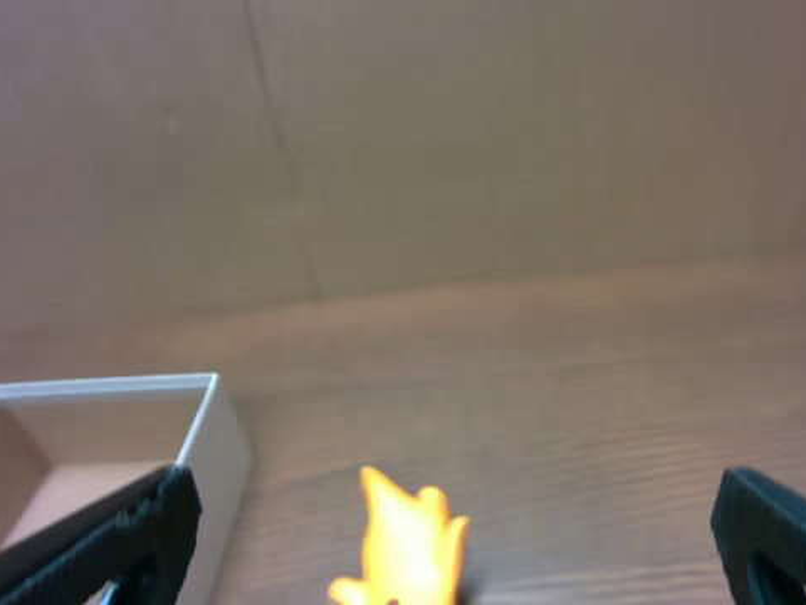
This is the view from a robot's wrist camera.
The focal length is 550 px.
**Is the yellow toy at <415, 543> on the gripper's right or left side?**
left

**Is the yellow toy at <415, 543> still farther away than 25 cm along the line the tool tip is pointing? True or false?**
false

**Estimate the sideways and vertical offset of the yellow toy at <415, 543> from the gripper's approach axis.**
2.1 cm to the left; 21.0 cm down

